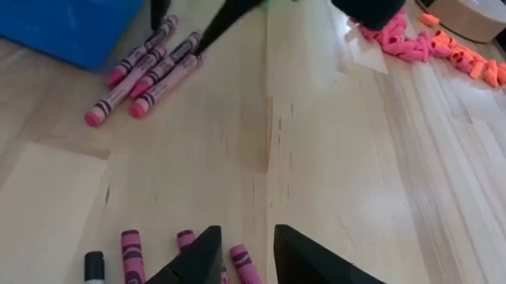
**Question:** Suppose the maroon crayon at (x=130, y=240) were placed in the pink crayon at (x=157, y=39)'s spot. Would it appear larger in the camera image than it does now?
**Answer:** no

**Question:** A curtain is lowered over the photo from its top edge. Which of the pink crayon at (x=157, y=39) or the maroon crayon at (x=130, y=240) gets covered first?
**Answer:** the pink crayon

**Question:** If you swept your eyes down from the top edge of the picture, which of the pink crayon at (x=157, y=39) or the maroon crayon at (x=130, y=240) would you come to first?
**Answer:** the pink crayon

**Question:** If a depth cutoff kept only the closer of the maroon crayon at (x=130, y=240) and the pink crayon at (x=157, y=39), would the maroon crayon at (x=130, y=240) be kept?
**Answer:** yes

